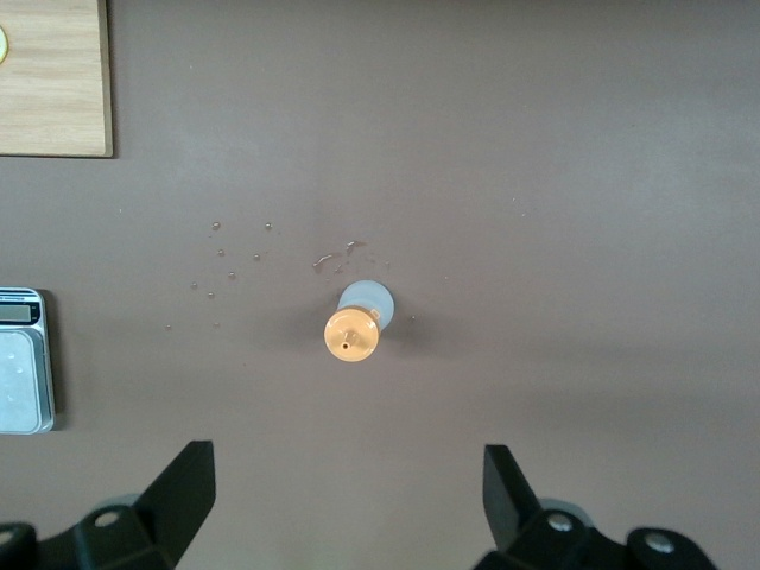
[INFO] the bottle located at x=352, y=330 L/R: Left
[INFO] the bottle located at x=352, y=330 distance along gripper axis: 10.7in
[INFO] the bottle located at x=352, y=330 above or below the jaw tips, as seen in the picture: Above
